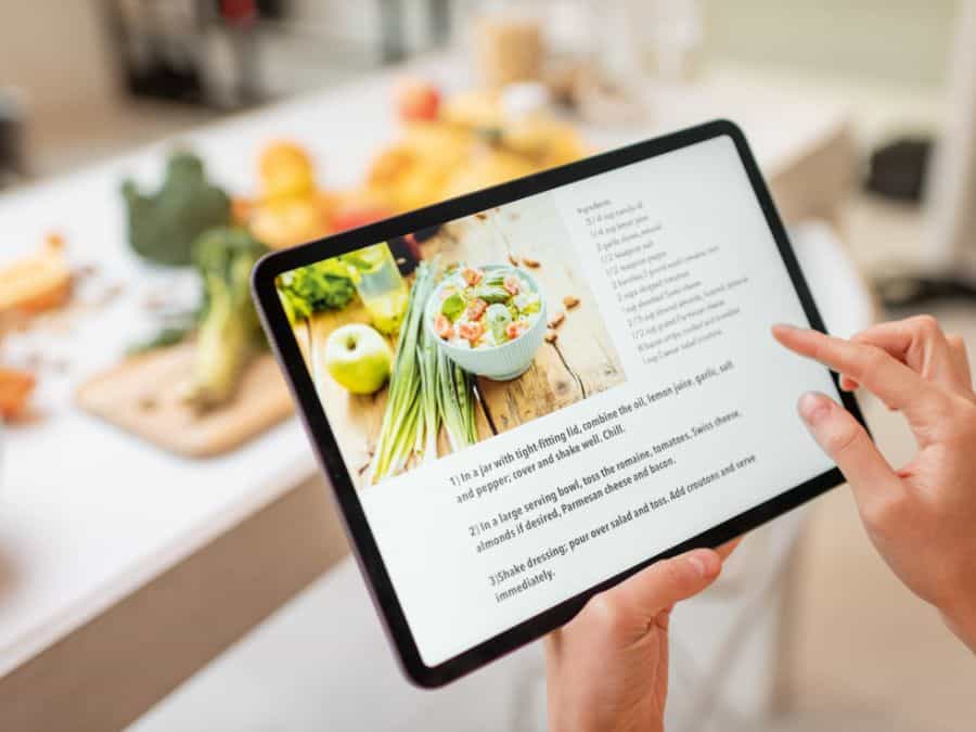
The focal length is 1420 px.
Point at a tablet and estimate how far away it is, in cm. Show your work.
Location: (552, 385)
Endpoints: (339, 506), (791, 251)
Span in pixels = √((791 − 339)² + (506 − 251)²) = 519 px
Actual span ≈ 22.5 cm
Depth = focal length × actual span ÷ span in pixels = 1420 × 22.5 ÷ 519 = 61.6 cm
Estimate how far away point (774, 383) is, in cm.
65.8
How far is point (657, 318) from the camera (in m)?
0.64
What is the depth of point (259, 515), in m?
0.75
